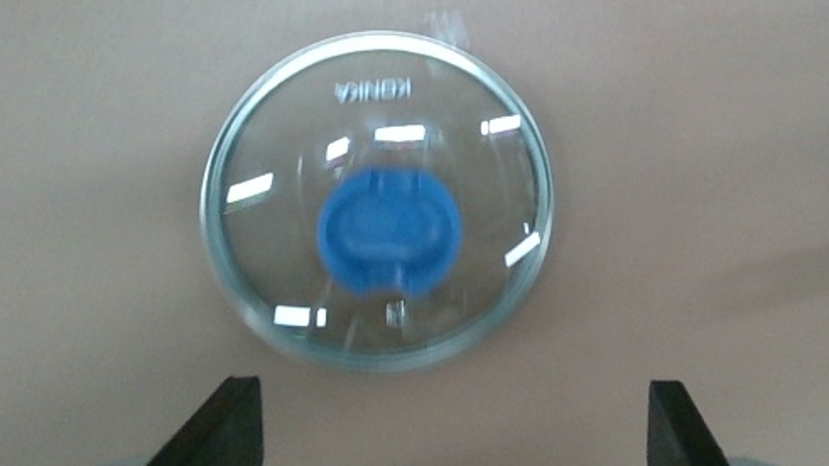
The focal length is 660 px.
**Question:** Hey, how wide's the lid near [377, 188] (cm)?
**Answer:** 17.1

